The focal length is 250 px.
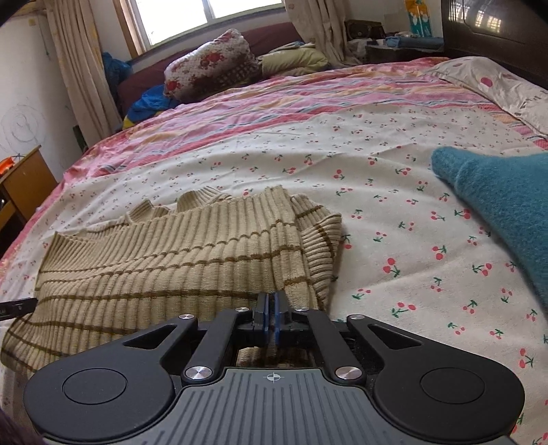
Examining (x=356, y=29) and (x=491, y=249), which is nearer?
(x=491, y=249)

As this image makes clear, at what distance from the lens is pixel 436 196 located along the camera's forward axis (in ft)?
0.748

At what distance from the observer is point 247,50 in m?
1.247

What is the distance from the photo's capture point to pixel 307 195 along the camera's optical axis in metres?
0.278

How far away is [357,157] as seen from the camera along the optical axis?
0.296m

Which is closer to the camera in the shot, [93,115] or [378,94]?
[378,94]

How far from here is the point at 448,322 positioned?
0.439 ft

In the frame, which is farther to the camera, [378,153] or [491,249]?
[378,153]

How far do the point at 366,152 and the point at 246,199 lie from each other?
189 millimetres

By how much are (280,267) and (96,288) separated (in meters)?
0.161

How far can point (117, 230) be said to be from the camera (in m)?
0.298

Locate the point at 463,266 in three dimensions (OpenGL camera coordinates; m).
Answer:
(0.148, -0.024, -0.160)

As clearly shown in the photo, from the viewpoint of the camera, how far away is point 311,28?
1409mm

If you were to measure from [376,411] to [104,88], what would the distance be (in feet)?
8.097

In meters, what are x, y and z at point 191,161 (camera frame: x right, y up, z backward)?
(-0.145, 0.130, -0.413)

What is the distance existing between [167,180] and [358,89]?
513 millimetres

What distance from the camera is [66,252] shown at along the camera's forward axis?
0.276 metres

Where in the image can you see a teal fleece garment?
(496, 205)
